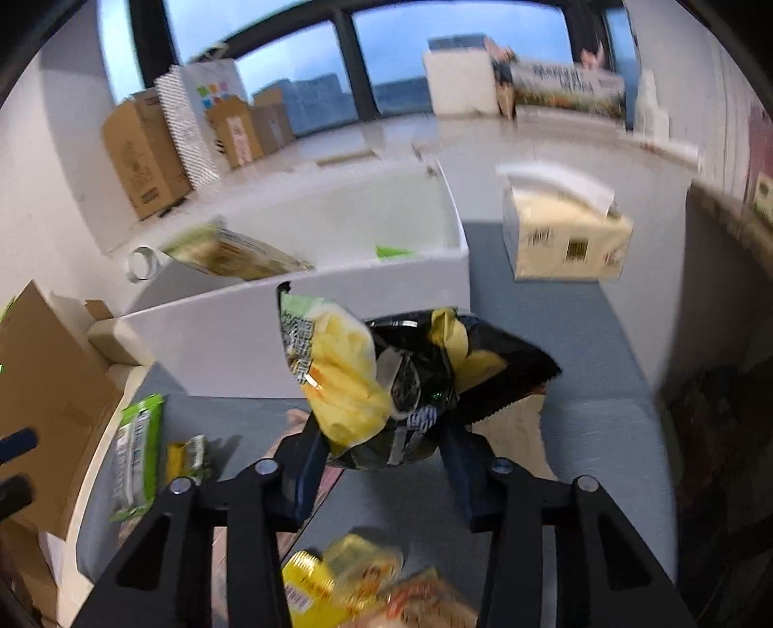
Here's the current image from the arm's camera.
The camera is 19.3 centimeters above the work surface.
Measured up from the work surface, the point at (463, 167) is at 8.5 centimeters.
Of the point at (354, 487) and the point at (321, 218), the point at (354, 487) is lower.
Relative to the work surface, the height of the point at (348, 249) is 2.5 centimeters.
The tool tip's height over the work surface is 7.7 centimeters.
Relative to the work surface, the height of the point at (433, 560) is 0.0 centimeters.
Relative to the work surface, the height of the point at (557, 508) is 10.9 centimeters.
